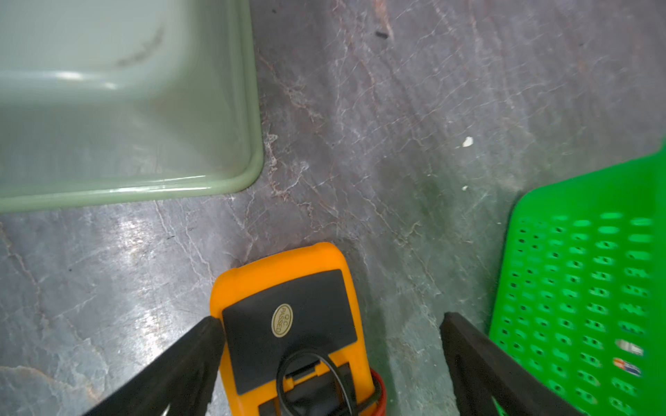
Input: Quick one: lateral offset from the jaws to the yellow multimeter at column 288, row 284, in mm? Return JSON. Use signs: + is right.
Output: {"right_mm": -20}
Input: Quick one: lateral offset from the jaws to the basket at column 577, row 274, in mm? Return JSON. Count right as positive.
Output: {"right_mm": 133}
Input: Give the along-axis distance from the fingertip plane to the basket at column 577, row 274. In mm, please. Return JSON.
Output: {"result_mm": 33}
